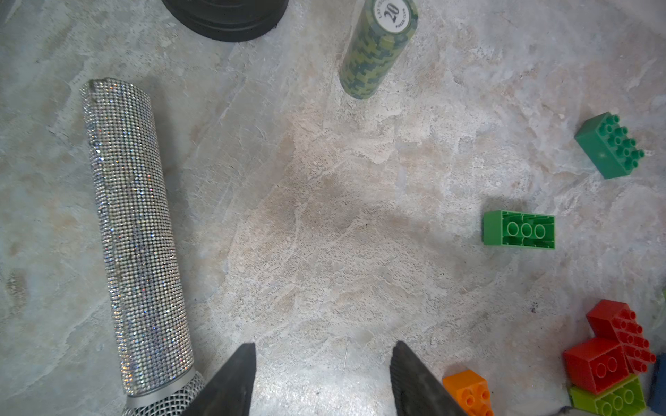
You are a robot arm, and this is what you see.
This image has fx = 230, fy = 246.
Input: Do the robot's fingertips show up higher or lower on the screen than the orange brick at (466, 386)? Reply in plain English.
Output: In the photo, the robot's fingertips appear higher than the orange brick at (466, 386).
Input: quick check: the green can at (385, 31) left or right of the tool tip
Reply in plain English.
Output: To bring the tool in line with the green can at (385, 31), nudge it right.
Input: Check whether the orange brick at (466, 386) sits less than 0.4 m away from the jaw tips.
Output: Yes
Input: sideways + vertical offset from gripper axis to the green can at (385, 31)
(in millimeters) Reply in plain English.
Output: To line the gripper up with the green can at (385, 31) in its own frame, it should move 41 mm to the right and 122 mm up.
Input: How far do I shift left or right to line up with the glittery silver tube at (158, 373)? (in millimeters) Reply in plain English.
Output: The TCP must translate sideways to align with the glittery silver tube at (158, 373), by 98 mm to the left.
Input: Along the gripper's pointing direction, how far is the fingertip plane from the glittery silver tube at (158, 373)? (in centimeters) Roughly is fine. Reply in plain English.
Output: The glittery silver tube at (158, 373) lies ahead of the gripper tips, along the gripper axis, by 2 cm.
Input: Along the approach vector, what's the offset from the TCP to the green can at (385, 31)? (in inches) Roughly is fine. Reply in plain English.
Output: Moving straight along its axis, the tool tip reaches the level of the green can at (385, 31) after 5 in.
